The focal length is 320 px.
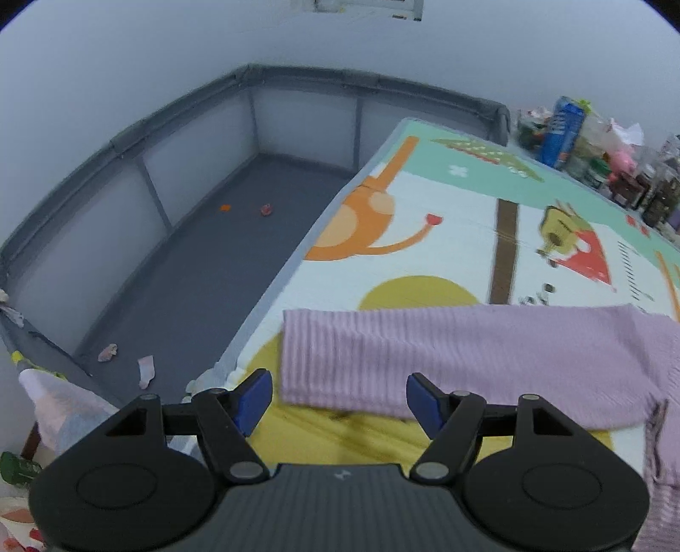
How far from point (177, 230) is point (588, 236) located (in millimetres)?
1531

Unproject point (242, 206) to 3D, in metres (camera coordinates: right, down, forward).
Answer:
(-0.498, -0.460, 1.495)

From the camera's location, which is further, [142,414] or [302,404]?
[302,404]

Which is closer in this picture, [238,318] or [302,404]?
[302,404]

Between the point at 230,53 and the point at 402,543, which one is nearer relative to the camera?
the point at 402,543

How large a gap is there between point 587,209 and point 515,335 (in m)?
0.397

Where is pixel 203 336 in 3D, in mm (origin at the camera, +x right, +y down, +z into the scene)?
(-510, 144, 1088)

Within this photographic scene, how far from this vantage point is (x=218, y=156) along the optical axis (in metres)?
1.409

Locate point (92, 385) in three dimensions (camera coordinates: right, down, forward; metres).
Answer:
(-0.917, 0.321, 0.867)

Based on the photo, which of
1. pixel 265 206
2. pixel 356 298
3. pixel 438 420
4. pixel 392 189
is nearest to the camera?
pixel 438 420

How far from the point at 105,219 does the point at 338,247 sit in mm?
1079

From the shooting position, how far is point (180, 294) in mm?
1187

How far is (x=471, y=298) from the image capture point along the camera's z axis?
0.994 feet

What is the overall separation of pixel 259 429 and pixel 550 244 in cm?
42.6

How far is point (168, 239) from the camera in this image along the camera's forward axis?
1.303 meters

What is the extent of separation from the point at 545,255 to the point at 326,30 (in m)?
1.375

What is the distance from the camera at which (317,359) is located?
25.1cm

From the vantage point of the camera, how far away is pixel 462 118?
112.8 centimetres

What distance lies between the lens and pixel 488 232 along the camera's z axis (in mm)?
364

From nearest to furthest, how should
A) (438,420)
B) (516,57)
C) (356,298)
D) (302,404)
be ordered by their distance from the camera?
(438,420) → (302,404) → (356,298) → (516,57)

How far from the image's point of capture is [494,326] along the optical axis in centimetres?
27.1

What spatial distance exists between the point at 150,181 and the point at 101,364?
0.767 metres

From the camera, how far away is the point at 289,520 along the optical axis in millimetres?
44
